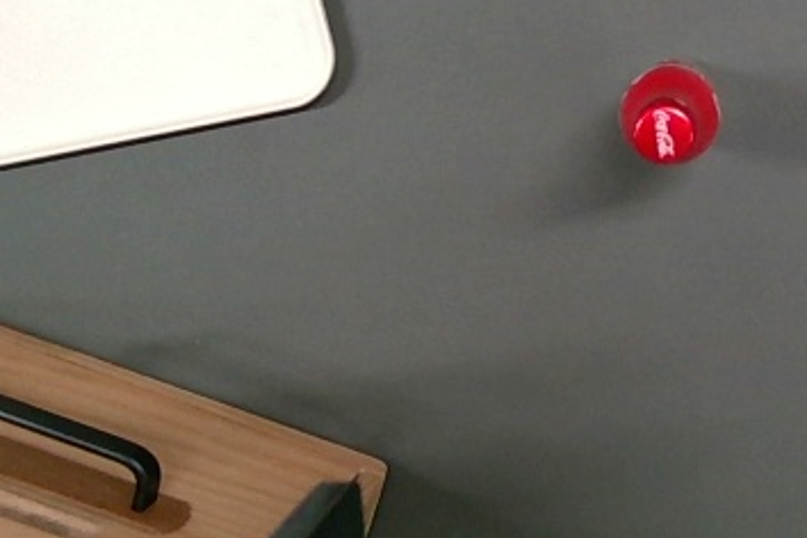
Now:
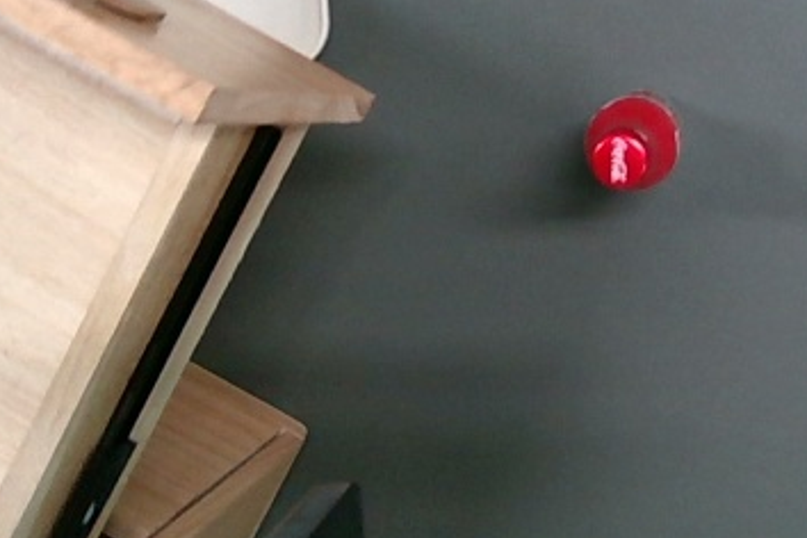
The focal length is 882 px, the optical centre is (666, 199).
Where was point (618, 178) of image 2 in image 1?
[667, 153]
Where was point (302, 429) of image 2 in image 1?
[381, 465]
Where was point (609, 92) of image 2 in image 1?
[636, 66]
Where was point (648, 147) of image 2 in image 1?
[690, 114]
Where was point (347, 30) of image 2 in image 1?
[354, 52]
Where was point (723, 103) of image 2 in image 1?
[753, 58]
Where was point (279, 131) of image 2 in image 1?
moved
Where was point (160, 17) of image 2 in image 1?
moved
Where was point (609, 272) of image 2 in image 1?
[665, 252]
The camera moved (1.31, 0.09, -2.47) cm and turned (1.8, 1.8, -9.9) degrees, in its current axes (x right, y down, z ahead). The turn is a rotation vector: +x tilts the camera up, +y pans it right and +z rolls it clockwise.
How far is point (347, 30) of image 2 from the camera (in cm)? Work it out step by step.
In image 1: (354, 52)
Lens distortion: small
Without the rotation = (354, 52) rotated by (-1.8, -1.8, 9.9) degrees = (352, 25)
Shift in x = 352 - 347 = 5 px, too small to triangulate
Estimated depth: about 60.0 cm
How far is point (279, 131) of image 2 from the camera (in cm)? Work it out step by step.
In image 1: it moved, so can't triangulate
Estimated depth: about 34.4 cm
